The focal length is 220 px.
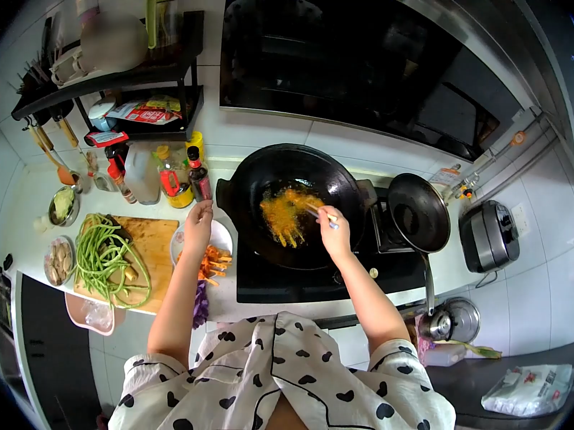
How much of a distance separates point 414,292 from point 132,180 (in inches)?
40.67

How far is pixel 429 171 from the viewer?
823mm

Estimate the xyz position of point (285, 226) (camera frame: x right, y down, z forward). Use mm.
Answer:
(-4, 31, 615)

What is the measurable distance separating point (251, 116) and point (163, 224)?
425 millimetres

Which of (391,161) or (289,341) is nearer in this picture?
(289,341)

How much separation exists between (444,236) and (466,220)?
33.9 cm

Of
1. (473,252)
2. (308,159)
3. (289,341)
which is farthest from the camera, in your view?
(473,252)

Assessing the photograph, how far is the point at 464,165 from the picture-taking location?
81.7 centimetres

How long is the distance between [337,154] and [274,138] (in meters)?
0.227

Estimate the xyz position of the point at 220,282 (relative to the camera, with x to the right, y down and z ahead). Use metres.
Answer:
(-0.192, 0.197, 0.601)

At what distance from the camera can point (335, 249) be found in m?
0.458

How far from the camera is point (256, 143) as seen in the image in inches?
27.18

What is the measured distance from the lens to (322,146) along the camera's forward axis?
27.92 inches

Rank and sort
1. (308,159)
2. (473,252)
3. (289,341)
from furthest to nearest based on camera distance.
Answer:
(473,252) → (308,159) → (289,341)

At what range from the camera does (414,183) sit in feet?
2.441

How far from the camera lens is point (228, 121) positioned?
1.946ft

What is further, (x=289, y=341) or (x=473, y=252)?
(x=473, y=252)

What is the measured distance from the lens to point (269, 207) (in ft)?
2.069

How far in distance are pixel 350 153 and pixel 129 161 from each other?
2.356 feet

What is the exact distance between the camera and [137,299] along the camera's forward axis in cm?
48.5

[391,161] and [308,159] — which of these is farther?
[391,161]

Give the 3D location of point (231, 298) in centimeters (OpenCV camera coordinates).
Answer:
(-15.8, 24.2, 58.8)

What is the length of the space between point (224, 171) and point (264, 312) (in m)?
0.502
